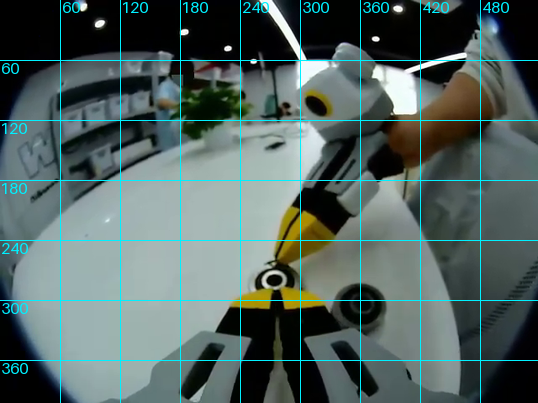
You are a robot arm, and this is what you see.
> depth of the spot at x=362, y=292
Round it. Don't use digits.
eleven centimetres
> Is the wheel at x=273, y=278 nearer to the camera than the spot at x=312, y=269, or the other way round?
the wheel at x=273, y=278
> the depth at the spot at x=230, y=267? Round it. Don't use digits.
seventeen centimetres
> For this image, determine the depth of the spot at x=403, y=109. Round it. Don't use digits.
three hundred fifty-nine centimetres
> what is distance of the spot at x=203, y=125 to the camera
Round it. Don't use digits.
sixty-four centimetres
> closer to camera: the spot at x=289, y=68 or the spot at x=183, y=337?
the spot at x=183, y=337
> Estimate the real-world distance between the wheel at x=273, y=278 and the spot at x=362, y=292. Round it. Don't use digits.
seven centimetres
